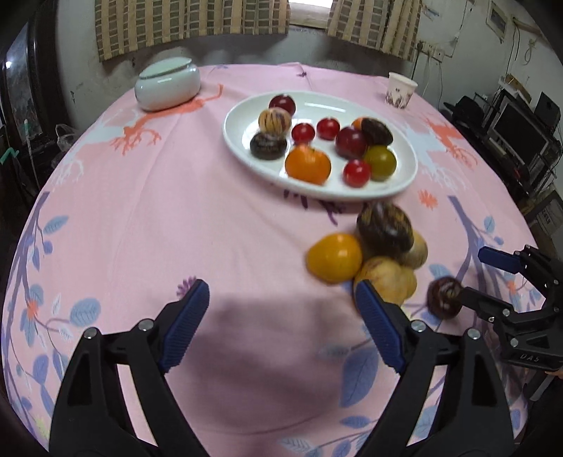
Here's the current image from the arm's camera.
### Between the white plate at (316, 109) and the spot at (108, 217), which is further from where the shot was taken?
The white plate at (316, 109)

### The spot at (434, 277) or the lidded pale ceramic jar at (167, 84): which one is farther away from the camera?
The lidded pale ceramic jar at (167, 84)

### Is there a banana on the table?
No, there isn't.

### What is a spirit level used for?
It is used to check whether a surface is level or upright.

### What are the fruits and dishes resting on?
They are on a table covered with a pink cloth.

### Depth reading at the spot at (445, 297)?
14.1 cm

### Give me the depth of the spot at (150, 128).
27.8 cm

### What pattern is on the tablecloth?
It has a print of leaves, branches and coral-like shapes.

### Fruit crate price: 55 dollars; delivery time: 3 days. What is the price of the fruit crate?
The fruit crate costs 55 dollars.

